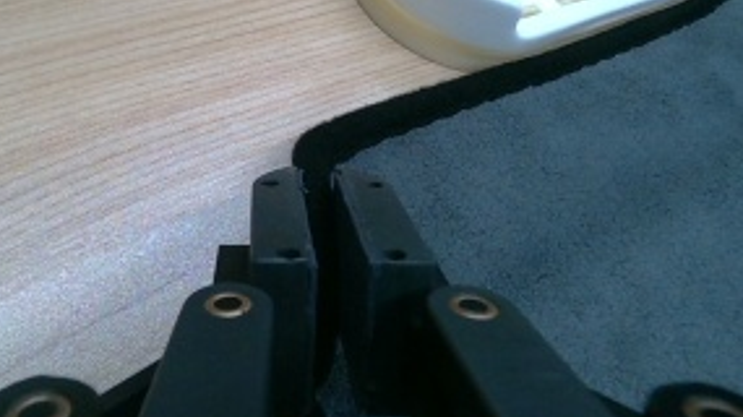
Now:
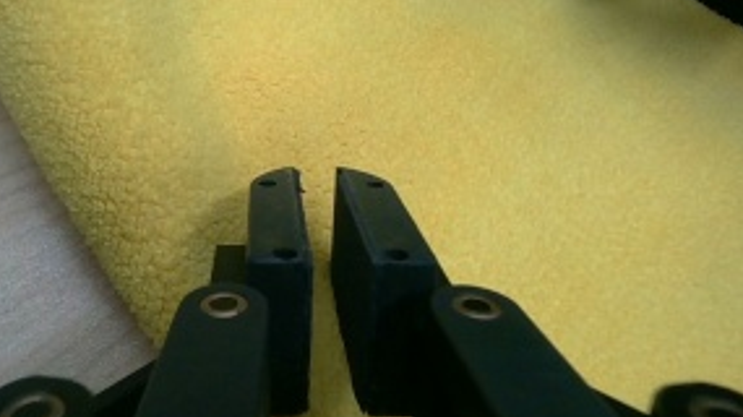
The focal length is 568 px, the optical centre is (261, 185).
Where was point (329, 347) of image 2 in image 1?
moved
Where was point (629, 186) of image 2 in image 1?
out of view
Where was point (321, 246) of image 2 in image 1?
moved
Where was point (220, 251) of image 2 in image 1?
on the gripper
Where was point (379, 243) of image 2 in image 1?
on the gripper
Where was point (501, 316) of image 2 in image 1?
on the gripper
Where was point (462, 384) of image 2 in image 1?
on the gripper
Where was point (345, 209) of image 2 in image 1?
on the gripper
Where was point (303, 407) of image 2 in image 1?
on the gripper
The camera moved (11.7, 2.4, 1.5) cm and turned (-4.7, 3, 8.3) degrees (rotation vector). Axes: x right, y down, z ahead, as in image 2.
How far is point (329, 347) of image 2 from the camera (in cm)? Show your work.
Same point in image 1: it moved, so can't triangulate
Depth by eye ≈ 8.8 cm
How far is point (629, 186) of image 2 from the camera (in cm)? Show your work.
Same point in image 1: out of view, so can't triangulate
Depth by eye ≈ 12.7 cm
